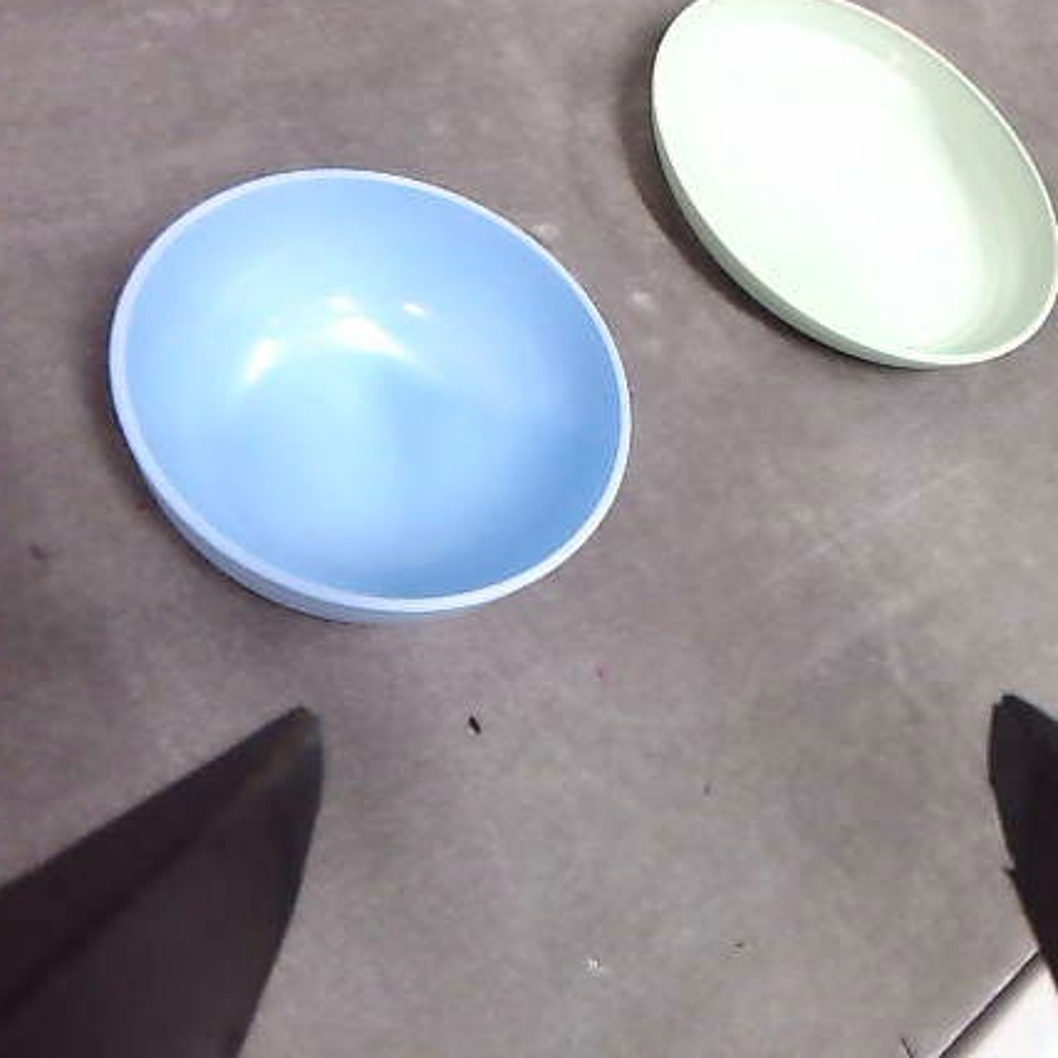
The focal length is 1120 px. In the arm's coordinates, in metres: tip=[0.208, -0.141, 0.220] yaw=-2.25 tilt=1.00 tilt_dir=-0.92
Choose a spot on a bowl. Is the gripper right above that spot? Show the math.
Bowl: at (367, 387)
Going straight down, the gripper lands at: (379, 1017)
Error right in the image ≈ -0.031 m
Error up in the image ≈ 0.170 m
Image right, in the arm's axes = (cos(yaw), sin(yaw)) = (cos(-2.25), sin(-2.25)) = (-0.628, -0.778)
Image up, in the arm's axes = (-sin(yaw), cos(yaw)) = (0.778, -0.628)
Move = error right × image right + error up × image up = -0.031 × (-0.628, -0.778) + 0.170 × (0.778, -0.628) = (0.152, -0.083) m
Target = tip + move = (0.208, -0.141) + (0.152, -0.083) = (0.360, -0.224) m
Length of the move = √(0.152² + (-0.083)²) = 0.173 m
Lined up (within 0.02 m)? 0.173 ≥ 0.02, so no
